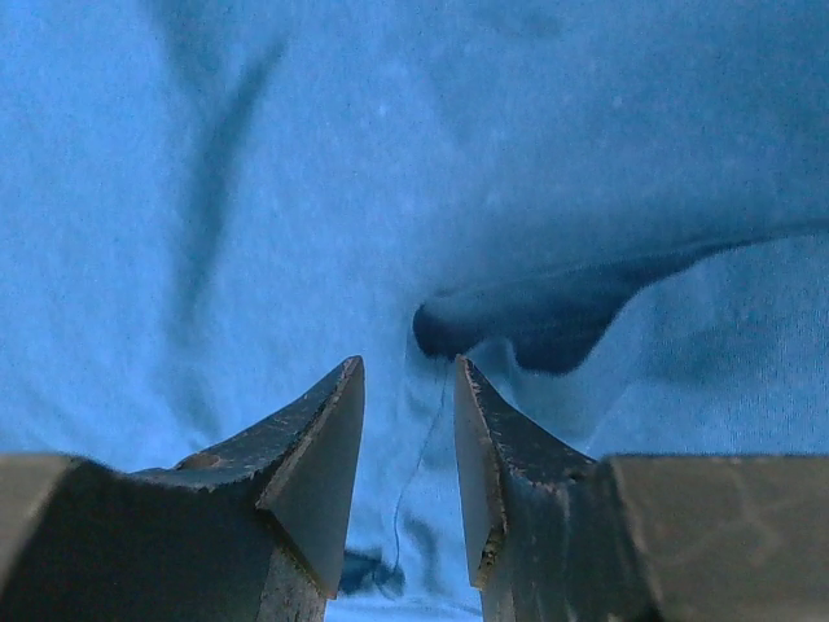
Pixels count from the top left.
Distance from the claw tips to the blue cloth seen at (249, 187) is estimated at 7.7 centimeters.
